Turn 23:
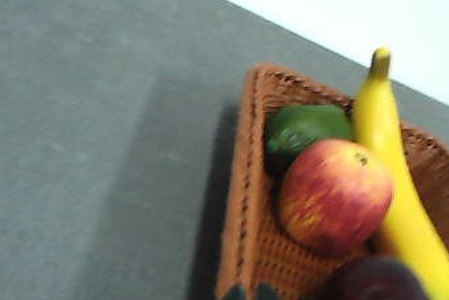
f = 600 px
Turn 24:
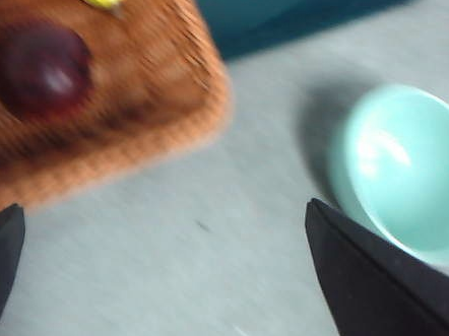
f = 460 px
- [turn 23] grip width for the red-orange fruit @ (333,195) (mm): 67
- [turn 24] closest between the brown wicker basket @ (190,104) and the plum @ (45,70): plum
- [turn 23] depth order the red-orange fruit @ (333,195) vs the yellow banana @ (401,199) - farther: yellow banana
